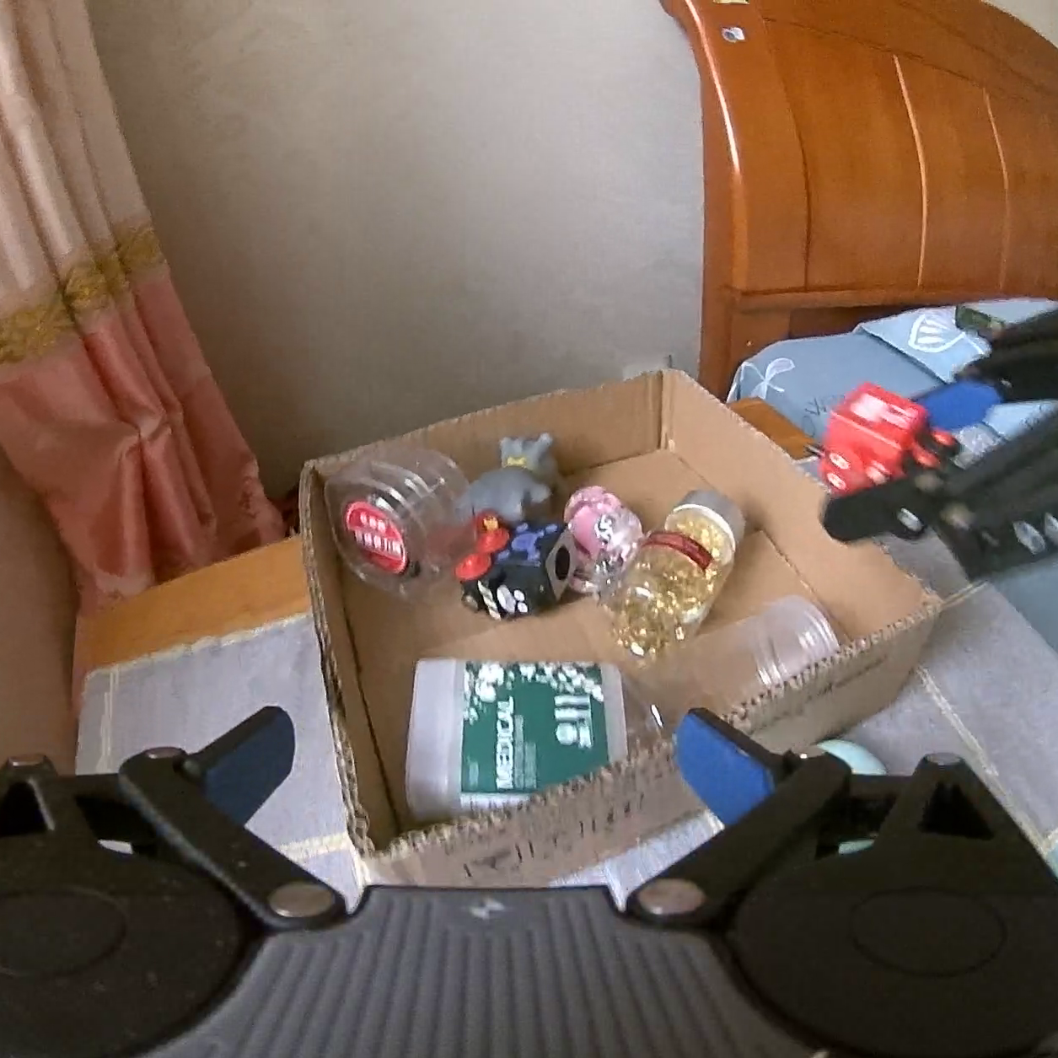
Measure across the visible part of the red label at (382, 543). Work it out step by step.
Physical size ≈ 4.4 cm
Endpoints: (356, 501), (400, 572)
Size in the image = √((400 - 356)² + (572 - 501)²) = 84 px
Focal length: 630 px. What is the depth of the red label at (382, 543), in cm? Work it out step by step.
Depth = focal length × physical size / size in the image = 630 × 4.4 / 84 = 33.0 cm
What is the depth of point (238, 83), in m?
0.568
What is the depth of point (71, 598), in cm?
61.6
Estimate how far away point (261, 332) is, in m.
0.804
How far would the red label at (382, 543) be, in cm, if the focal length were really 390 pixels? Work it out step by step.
Depth = focal length × physical size / size in the image = 390 × 4.4 / 84 = 20.4 cm
